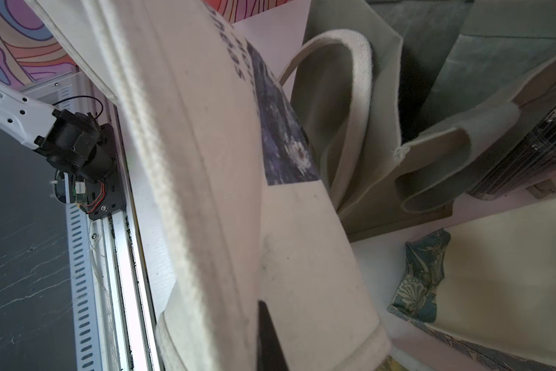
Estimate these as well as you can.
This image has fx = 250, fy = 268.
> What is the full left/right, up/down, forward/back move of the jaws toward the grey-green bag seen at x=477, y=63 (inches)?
right by 9.2 inches, up by 2.8 inches and forward by 8.4 inches
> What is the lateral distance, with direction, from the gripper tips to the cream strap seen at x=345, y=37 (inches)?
right by 3.2 inches
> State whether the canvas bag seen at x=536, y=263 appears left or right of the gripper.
right
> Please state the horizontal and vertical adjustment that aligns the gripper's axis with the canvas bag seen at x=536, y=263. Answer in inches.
right by 9.6 inches and down by 2.7 inches
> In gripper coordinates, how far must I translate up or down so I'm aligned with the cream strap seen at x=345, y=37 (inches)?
up by 3.6 inches
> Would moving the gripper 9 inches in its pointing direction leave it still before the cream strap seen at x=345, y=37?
no
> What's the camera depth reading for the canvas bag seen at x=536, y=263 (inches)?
roughly 8.2 inches
